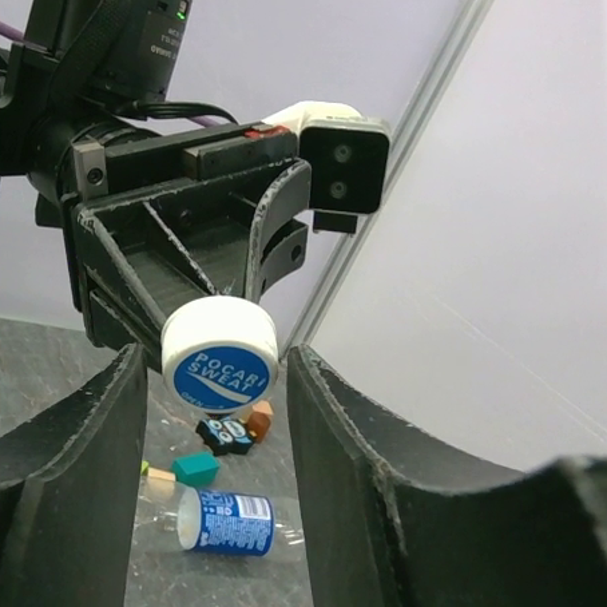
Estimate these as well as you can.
[request] Give your best guess for how wide the round white blue-printed screw cap is. Answer in a sentence.
[reply] To fit around the round white blue-printed screw cap, the fingers should spread 1.1 in.
[request] Please report the distance between the lens and the round white blue-printed screw cap. Answer in a sentence.
[reply] By my estimate, the round white blue-printed screw cap is 5.4 in from the camera.
